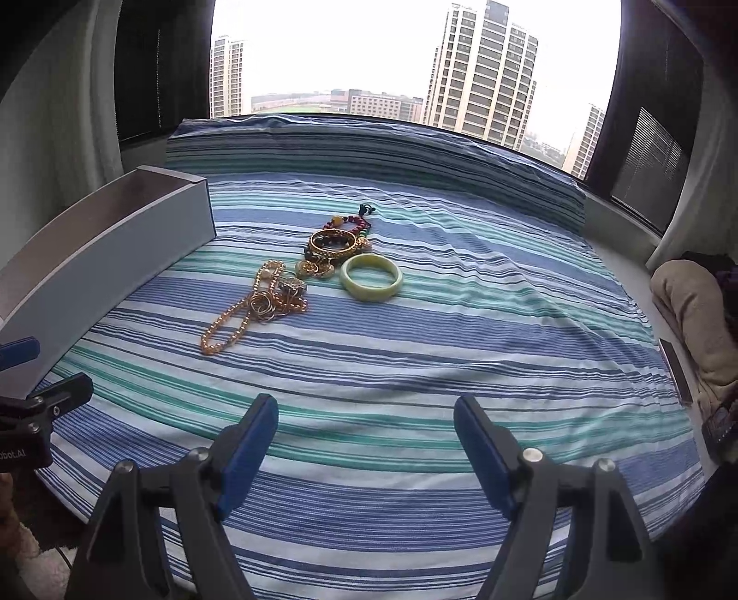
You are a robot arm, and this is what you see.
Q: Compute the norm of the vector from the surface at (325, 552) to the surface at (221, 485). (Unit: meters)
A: 0.144 meters.
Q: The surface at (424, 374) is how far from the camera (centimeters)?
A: 25.9 centimeters.
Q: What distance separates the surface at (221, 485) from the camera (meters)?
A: 0.063 meters.
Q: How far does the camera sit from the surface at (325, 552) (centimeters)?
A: 14.7 centimeters.
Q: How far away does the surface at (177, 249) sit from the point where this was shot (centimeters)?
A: 33.0 centimeters.
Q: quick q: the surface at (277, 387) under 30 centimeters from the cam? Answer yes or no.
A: Yes.
